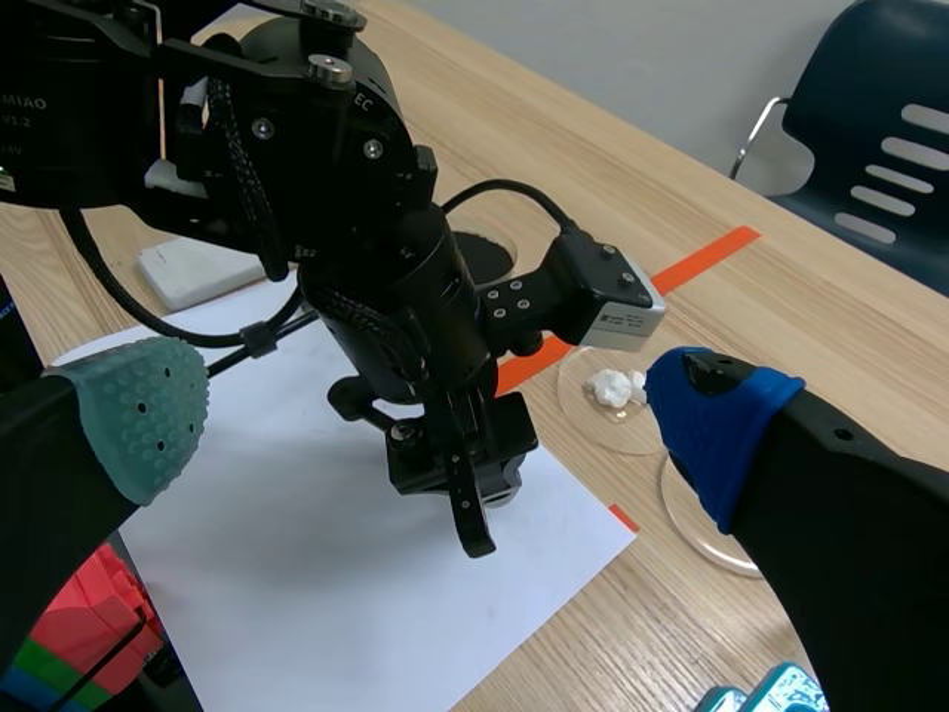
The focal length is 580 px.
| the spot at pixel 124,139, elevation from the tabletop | 20.9 cm. |
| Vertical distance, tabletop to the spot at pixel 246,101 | 22.4 cm. |
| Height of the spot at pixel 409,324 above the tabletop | 15.5 cm. |
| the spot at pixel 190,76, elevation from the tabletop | 22.7 cm. |
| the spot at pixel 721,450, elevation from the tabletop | 21.8 cm. |
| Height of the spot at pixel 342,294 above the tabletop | 16.3 cm. |
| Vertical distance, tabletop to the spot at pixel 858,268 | 0.0 cm. |
